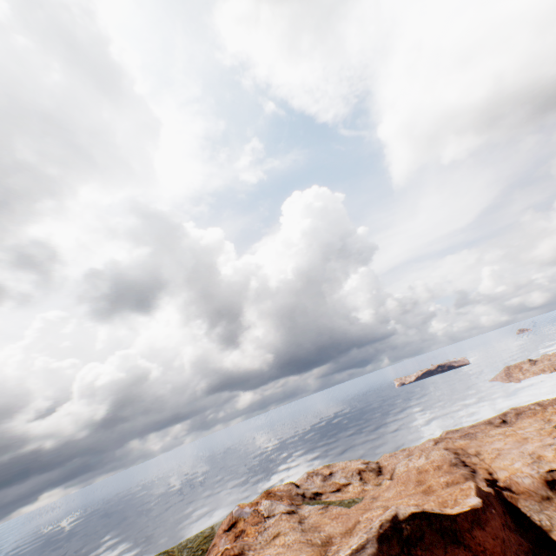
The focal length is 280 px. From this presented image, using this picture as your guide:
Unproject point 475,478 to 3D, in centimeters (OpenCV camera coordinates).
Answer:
(1891, 1916, 2659)

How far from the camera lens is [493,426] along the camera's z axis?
45.2 meters

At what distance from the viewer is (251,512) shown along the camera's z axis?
904 inches

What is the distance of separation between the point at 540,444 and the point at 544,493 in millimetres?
9891

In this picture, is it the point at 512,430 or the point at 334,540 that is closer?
the point at 334,540

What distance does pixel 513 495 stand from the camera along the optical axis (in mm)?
24641

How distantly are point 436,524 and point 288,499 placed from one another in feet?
57.1

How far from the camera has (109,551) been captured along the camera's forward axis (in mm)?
76000

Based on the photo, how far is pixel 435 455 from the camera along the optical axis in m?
34.9

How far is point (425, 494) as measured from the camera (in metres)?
25.2

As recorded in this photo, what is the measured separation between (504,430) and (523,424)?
365 inches

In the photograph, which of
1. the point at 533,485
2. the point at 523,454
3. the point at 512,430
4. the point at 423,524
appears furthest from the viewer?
the point at 512,430

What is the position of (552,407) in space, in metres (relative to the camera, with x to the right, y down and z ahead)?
(47.66, 22.59, 48.34)

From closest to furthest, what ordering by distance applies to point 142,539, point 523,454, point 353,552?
1. point 353,552
2. point 523,454
3. point 142,539

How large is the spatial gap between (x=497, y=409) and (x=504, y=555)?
8304 centimetres

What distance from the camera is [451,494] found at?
20.4 m

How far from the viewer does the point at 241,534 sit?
21.1 meters

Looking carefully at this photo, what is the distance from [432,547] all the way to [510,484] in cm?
2019

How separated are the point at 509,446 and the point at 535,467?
22.0 feet

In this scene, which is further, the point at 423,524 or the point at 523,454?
the point at 523,454

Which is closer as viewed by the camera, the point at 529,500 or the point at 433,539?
the point at 433,539

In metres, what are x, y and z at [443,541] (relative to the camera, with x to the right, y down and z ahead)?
(8.86, 14.12, 14.88)

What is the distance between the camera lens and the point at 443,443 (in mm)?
38688
